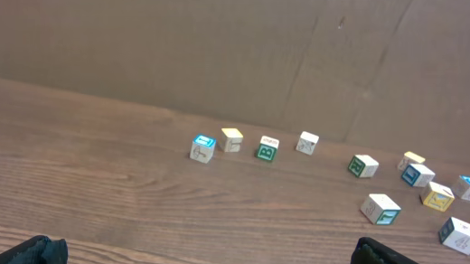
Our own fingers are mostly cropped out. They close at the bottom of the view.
Operator: Is the grape-picture cube at (460, 235) to the gripper's left or to its right?
Robot: right
Operator: How far is it, along the gripper's heading, from the fingertips to the blue-faced cube at (380, 208) (m)? Roughly is fine. Number only.
Robot: 0.25
Operator: Is the green-edged cube at (269, 143) leftward or rightward of the gripper?
Robot: right
Operator: How far forward must the end effector still travel before its fingertips come level with the grape-picture cube at (460, 235) (m)? Roughly is fine. Number only.
Robot: 0.22
Operator: What's the remaining forward stroke to the green-edged cube at (269, 143) (m)? Roughly is fine. Number only.
Robot: 0.38
Operator: Lateral offset, tool tip to the blue-faced cube at (380, 208) (m)? Roughly is fine. Number only. Use signs: + is right.
Robot: +0.25
